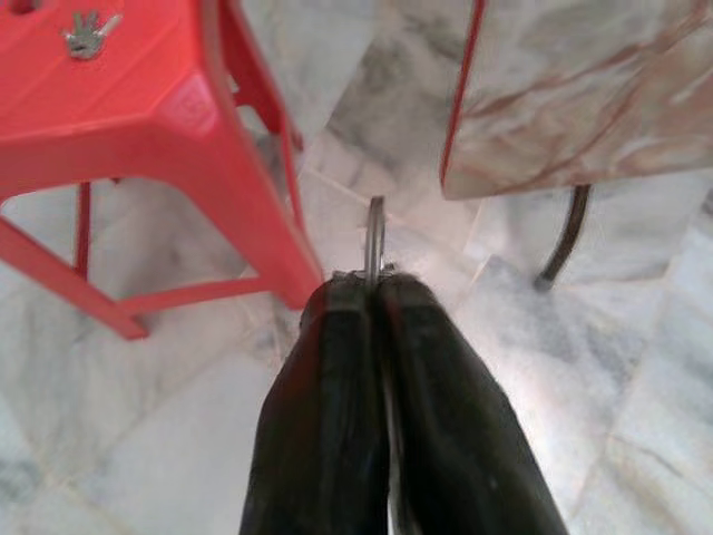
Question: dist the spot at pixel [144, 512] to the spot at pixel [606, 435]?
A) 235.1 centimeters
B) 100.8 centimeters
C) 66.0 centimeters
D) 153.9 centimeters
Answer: C) 66.0 centimeters

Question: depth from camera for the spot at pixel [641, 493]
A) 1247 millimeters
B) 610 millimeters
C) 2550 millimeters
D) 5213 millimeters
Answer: B) 610 millimeters

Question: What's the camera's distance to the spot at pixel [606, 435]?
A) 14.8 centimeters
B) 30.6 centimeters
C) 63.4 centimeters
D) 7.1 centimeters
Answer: C) 63.4 centimeters

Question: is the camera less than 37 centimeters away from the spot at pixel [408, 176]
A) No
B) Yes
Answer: A) No

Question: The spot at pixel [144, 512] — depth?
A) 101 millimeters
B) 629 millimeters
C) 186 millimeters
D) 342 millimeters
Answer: B) 629 millimeters

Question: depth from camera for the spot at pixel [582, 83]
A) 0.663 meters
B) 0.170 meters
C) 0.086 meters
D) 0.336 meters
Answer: D) 0.336 meters

